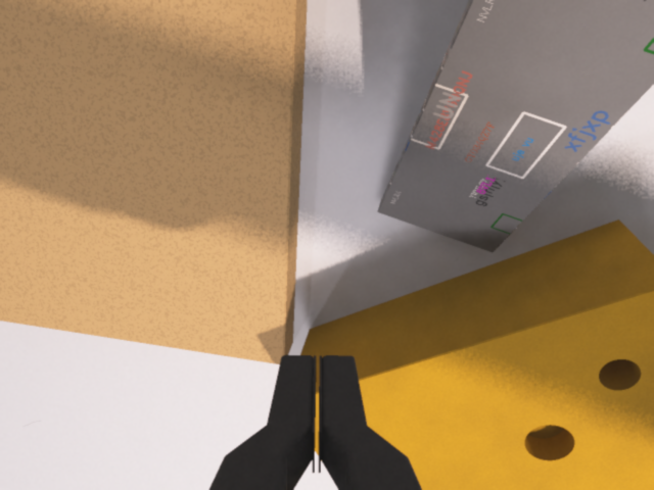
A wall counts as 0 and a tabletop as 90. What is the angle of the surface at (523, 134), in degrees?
55 deg

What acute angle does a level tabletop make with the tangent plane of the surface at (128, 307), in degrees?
0 deg

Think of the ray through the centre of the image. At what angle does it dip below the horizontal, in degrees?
64 deg

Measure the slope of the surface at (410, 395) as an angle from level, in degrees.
0 deg

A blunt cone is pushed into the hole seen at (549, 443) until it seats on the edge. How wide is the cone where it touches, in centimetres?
1.9 cm

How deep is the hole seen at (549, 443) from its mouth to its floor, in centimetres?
1.2 cm

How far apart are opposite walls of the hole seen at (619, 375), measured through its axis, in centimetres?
1.4 cm

